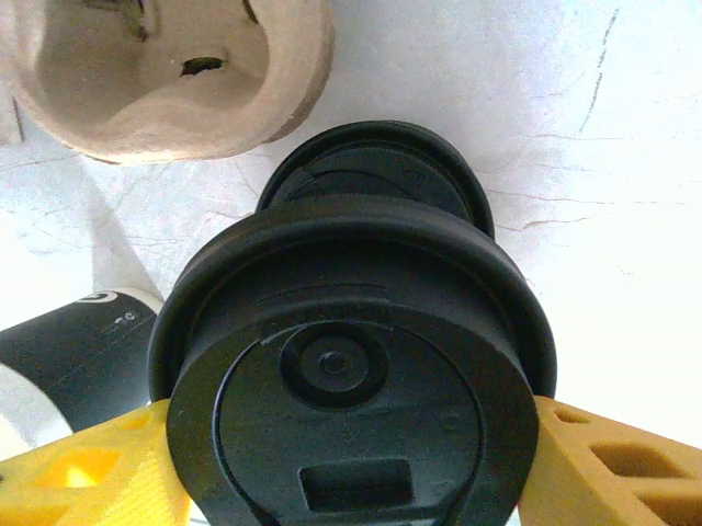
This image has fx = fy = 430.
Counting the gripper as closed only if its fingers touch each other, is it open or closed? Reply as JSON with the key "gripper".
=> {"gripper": "open"}
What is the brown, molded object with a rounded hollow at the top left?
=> It looks like a molded cardboard cup carrier.
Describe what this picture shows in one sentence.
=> A gripper with yellow-orange fingers is around a black-lidded cup, with another black lid just behind it, a cup lying on its side and a brown molded cardboard carrier on a pale, scuffed surface.
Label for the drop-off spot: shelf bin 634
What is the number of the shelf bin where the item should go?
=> The item should go in shelf bin 634.
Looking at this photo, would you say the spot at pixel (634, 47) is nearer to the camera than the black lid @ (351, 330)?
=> No.
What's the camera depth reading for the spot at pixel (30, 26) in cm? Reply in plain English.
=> The spot at pixel (30, 26) lies at roughly 13.6 centimetres from the camera.
